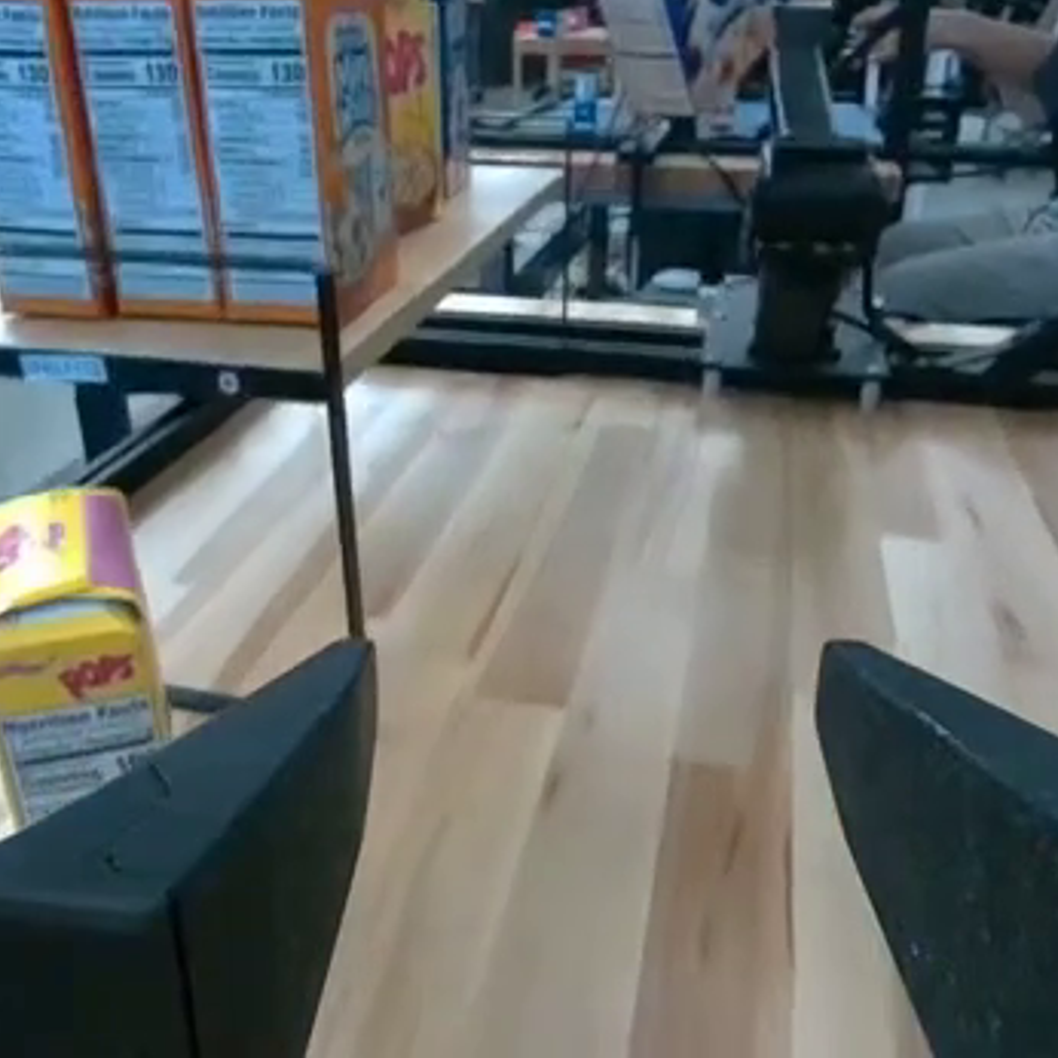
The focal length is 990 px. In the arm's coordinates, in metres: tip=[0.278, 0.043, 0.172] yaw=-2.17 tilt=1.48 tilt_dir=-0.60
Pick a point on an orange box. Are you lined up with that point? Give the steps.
Orange box: pixel (7, 32)
Spot straight below the gripper: below the image
Offset right in the image: about -0.175 m
Offset up in the image: about 0.260 m
Image right, in the arm's axes = (cos(yaw), sin(yaw)) = (cos(-2.17), sin(-2.17)) = (-0.564, -0.826)
Image up, in the arm's axes = (-sin(yaw), cos(yaw)) = (0.826, -0.564)
Move = offset right * image right + offset up * image up = -0.175 * (-0.564, -0.826) + 0.260 * (0.826, -0.564) = (0.313, -0.002) m
Goal = tip + move = (0.278, 0.043) + (0.313, -0.002) = (0.591, 0.041) m
Length of the move = sqrt(0.313^2 + (-0.002)^2) = 0.313 m
Lined up (within 0.02 m)? 0.313 >= 0.02, so no
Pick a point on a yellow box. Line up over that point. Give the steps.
Yellow box: pixel (62, 634)
Spot straight below the gripper: below the image
Offset right in the image: about -0.120 m
Offset up in the image: about 0.109 m
Image right, in the arm's axes = (cos(yaw), sin(yaw)) = (cos(-2.17), sin(-2.17)) = (-0.564, -0.826)
Image up, in the arm's axes = (-sin(yaw), cos(yaw)) = (0.826, -0.564)
Move = offset right * image right + offset up * image up = -0.120 * (-0.564, -0.826) + 0.109 * (0.826, -0.564) = (0.158, 0.038) m
Goal = tip + move = (0.278, 0.043) + (0.158, 0.038) = (0.436, 0.081) m
Length of the move = sqrt(0.158^2 + 0.038^2) = 0.163 m
Already lined up (within 0.02 m)? 0.163 >= 0.02, so no
